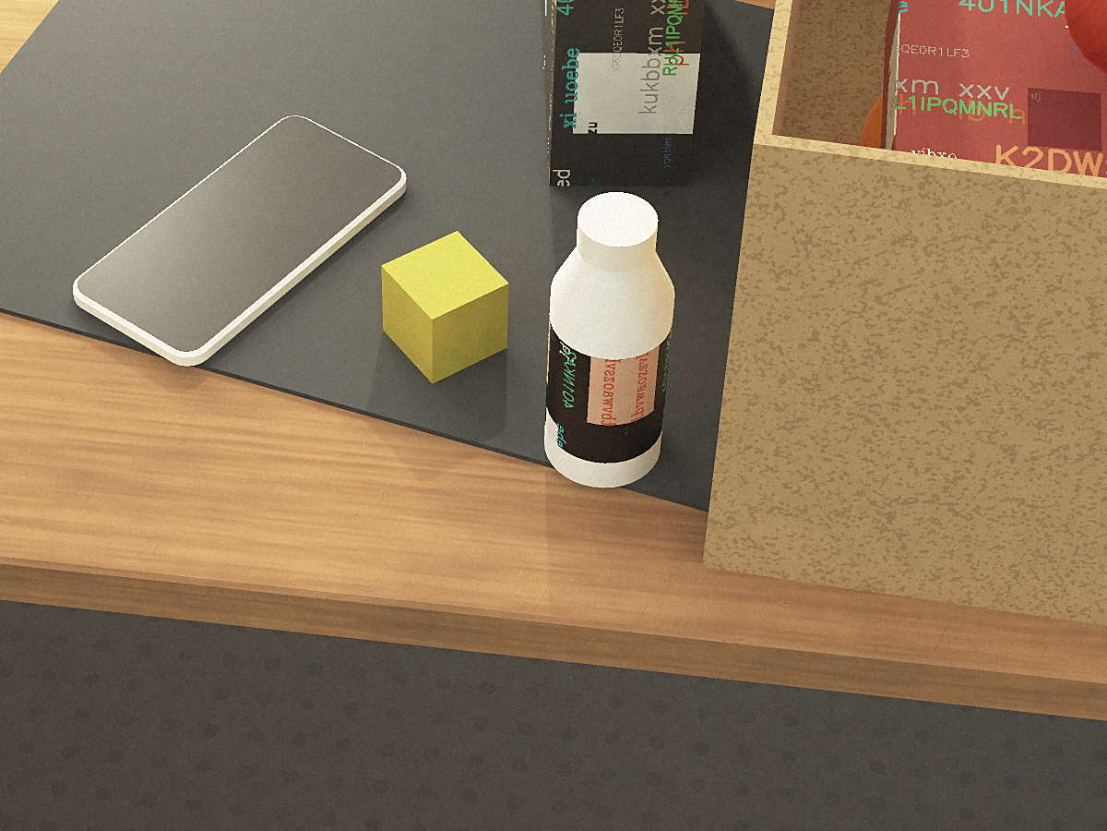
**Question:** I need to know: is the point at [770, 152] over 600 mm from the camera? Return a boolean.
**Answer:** True

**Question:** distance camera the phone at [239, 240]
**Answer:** 1063 mm.

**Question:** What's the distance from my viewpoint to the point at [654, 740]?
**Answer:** 1835 mm.

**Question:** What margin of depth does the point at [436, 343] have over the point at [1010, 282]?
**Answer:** 179 mm.

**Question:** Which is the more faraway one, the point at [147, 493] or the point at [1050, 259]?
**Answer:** The point at [147, 493].

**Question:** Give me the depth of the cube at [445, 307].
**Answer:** 997 mm.

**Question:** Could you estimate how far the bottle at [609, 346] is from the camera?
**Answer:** 924 mm.

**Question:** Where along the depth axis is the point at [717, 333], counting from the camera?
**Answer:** 1045 mm.

